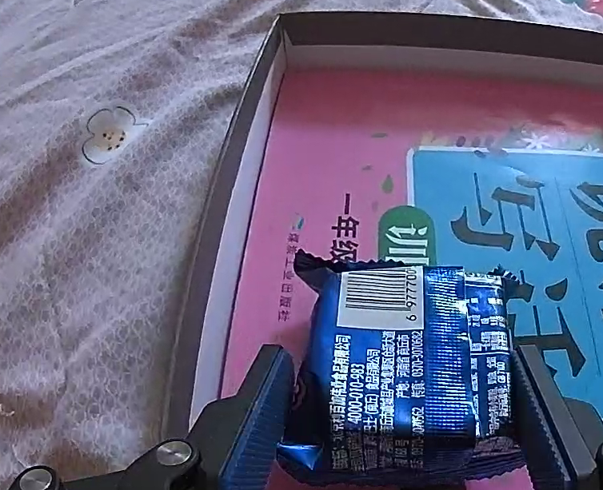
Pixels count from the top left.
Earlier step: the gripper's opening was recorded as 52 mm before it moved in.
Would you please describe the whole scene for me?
A shallow box with a dark rim rests on a rumpled, pale cloth with a flower design. Inside it is a pink and blue printed cover with Chinese writing. In front, two dark gripper jaws sit on either side of a blue foil packet with a barcode.
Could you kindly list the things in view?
Gripper jaws, blue packet, shallow box, printed cover, flowered cloth.
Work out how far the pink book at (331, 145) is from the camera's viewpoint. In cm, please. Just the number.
19.6
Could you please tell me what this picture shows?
A gripper's two dark jaws are on either side of a shiny blue packet over a pink and blue printed cover inside a shallow box.
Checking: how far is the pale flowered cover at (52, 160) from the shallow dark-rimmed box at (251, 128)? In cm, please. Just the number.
9.6
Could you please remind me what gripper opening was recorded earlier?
The recorded gripper opening was 52 mm.
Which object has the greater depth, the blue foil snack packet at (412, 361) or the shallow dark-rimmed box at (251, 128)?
shallow dark-rimmed box
